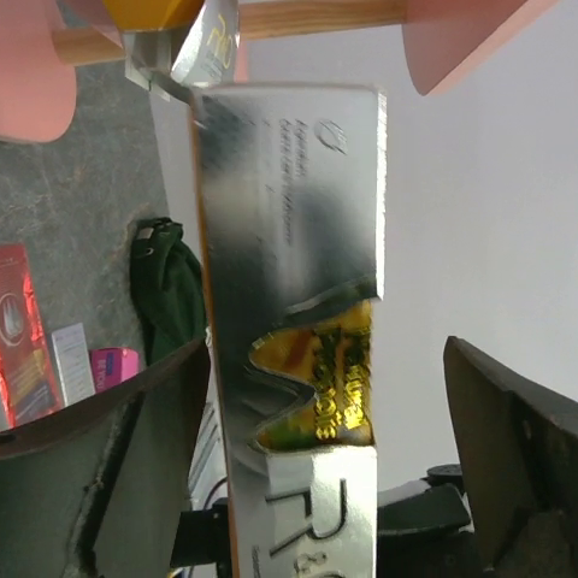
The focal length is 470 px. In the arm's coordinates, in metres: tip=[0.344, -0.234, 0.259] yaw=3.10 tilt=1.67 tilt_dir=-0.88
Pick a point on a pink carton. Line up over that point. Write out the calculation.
Pink carton: at (113, 364)
Going straight down, the gripper lands: left of the picture
Offset right in the picture ≈ 0.063 m
Offset up in the picture ≈ 0.314 m
Picture right, in the arm's axes = (cos(yaw), sin(yaw)) = (cos(3.10), sin(3.10)) = (-0.999, 0.042)
Picture up, in the arm's axes = (-sin(yaw), cos(yaw)) = (-0.042, -0.999)
Move = offset right · picture right + offset up · picture up = 0.063 · (-0.999, 0.042) + 0.314 · (-0.042, -0.999) = (-0.076, -0.311) m
Goal = tip + move = (0.344, -0.234) + (-0.076, -0.311) = (0.268, -0.545) m
Distance to move = √((-0.076)² + (-0.311)²) = 0.320 m
Lined up already (within 0.02 m)? 0.320 ≥ 0.02, so no
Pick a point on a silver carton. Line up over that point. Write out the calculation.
Silver carton: at (290, 153)
Going straight down, the gripper lands: left of the picture
Offset right in the picture ≈ -0.055 m, ignoring height (the point only appears right of the landing spot because of the viewpoint)
Offset up in the picture ≈ -0.036 m
Picture right, in the arm's axes = (cos(yaw), sin(yaw)) = (cos(3.10), sin(3.10)) = (-0.999, 0.042)
Picture up, in the arm's axes = (-sin(yaw), cos(yaw)) = (-0.042, -0.999)
Move = offset right · picture right + offset up · picture up = -0.055 · (-0.999, 0.042) + (-0.036) · (-0.042, -0.999) = (0.056, 0.034) m
Goal = tip + move = (0.344, -0.234) + (0.056, 0.034) = (0.400, -0.200) m
Distance to move = √(0.056² + 0.034²) = 0.066 m
Lined up already (within 0.02 m)? 0.066 ≥ 0.02, so no
